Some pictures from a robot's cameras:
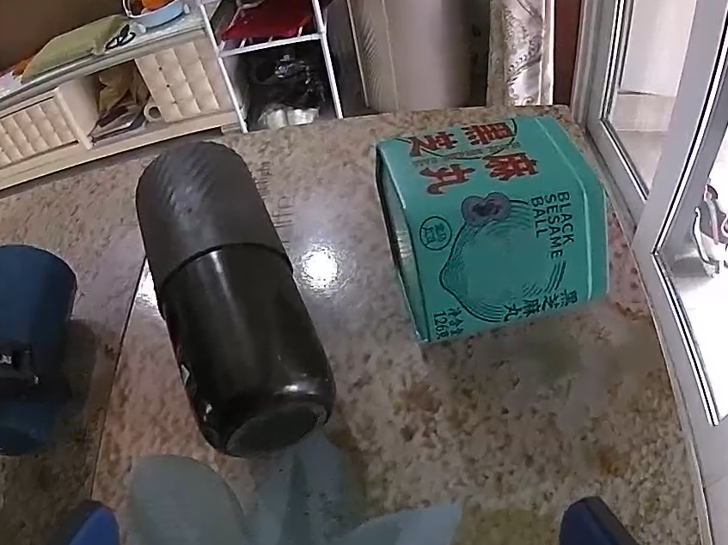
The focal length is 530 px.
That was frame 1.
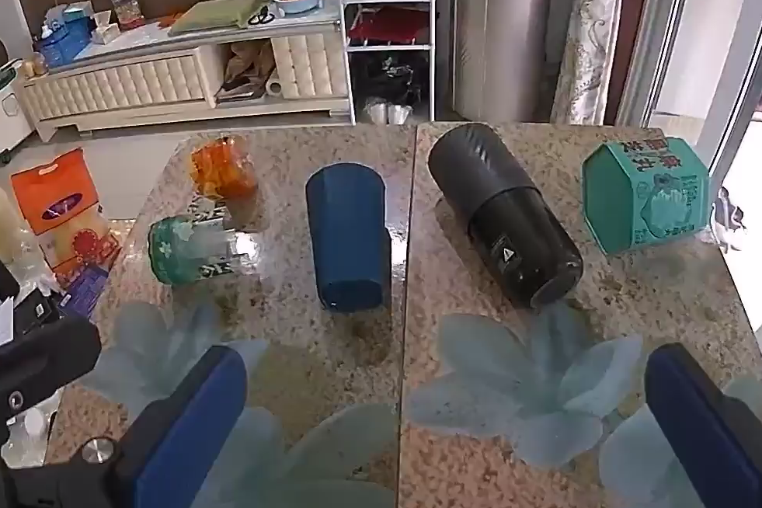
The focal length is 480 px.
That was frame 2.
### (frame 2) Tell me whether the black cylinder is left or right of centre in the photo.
right

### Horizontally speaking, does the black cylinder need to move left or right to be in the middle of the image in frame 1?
right

